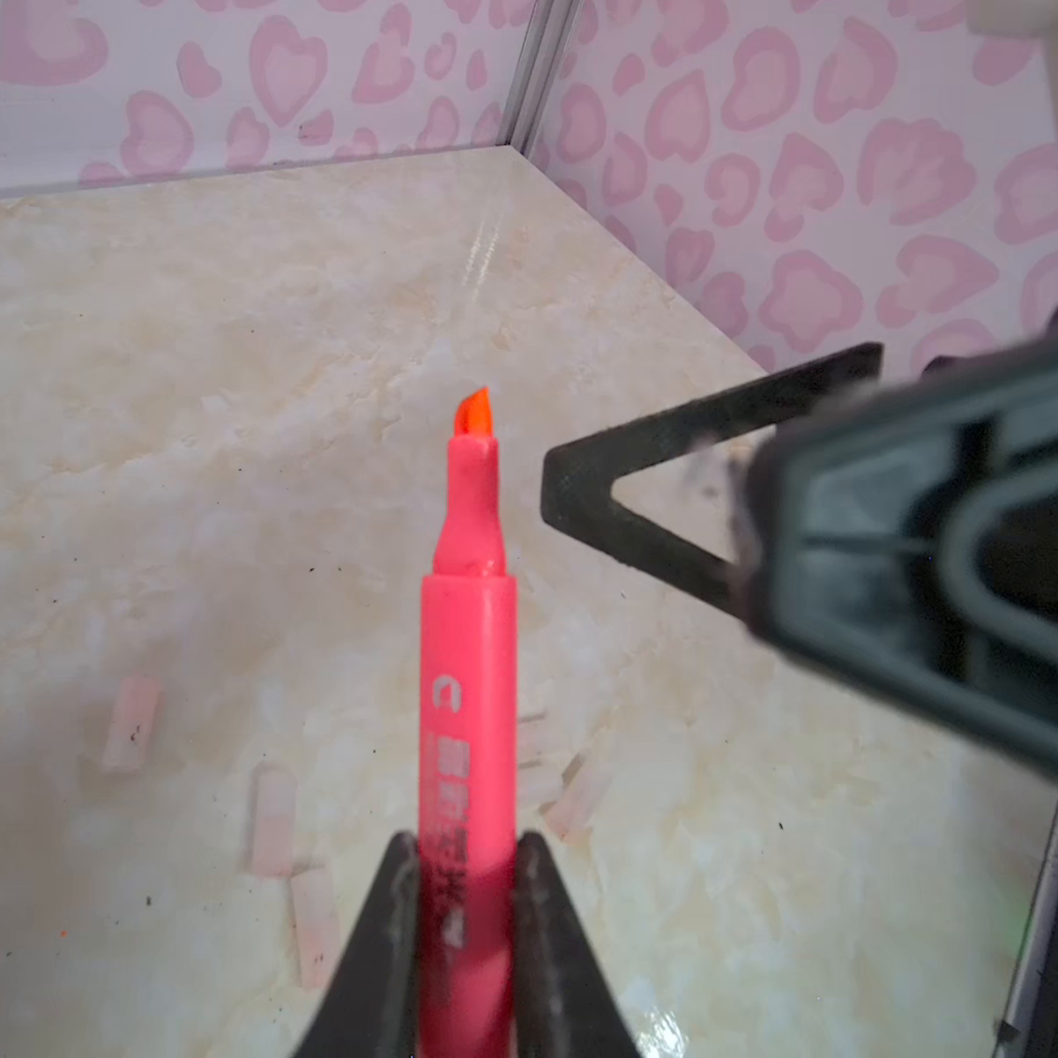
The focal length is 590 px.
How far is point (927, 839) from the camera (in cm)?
33.0
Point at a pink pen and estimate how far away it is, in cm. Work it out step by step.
Position in the image: (465, 697)
Endpoints: (419, 723), (516, 723)
Apparent size = 516 - 419 = 97 px
Physical size: about 1.4 cm
Distance from the camera = focal length * physical size / apparent size = 590 * 1.4 / 97 = 8.5 cm
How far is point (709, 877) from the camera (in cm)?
28.4
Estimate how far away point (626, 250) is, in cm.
61.0
